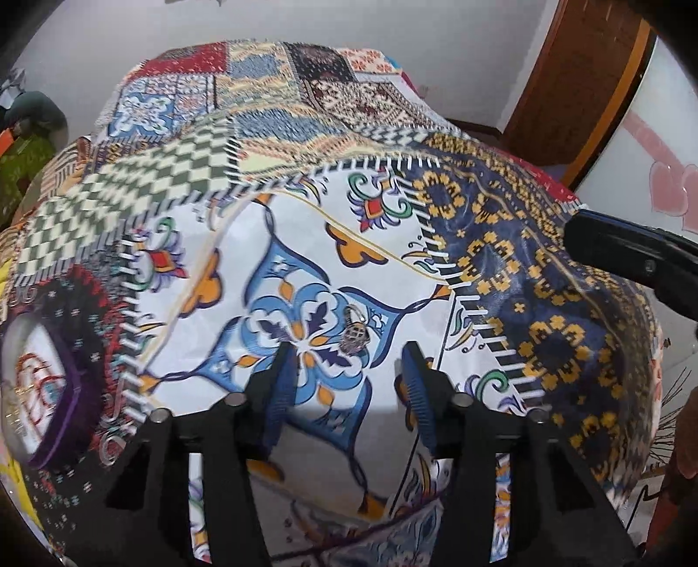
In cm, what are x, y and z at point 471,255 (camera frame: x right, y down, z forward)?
(8.0, -1.7, 16.2)

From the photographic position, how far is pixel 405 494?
94 millimetres

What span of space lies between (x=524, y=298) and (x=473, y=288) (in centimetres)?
3.3

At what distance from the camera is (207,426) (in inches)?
2.48

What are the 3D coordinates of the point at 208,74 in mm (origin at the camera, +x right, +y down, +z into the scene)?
(-300, -438, 380)

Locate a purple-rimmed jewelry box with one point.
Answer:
[81,393]

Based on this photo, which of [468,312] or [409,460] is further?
[468,312]

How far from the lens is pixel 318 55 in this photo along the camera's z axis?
0.468 m

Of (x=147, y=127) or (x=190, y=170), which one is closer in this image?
(x=190, y=170)

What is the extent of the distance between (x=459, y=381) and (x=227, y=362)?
0.124 metres

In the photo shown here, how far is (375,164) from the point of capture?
18.2 centimetres

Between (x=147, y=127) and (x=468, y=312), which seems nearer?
(x=468, y=312)

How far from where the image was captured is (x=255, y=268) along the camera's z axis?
140 mm

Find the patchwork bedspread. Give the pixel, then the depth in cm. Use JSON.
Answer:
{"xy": [306, 244], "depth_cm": 15.0}

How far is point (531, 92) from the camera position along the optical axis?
1.198 m

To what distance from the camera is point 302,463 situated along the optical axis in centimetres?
9.8

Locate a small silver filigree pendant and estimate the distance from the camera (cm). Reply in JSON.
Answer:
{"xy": [356, 334], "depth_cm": 14.4}

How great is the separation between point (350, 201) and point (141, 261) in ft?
0.459

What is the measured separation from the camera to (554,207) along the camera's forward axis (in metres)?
0.180

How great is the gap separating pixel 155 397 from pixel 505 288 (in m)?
0.206
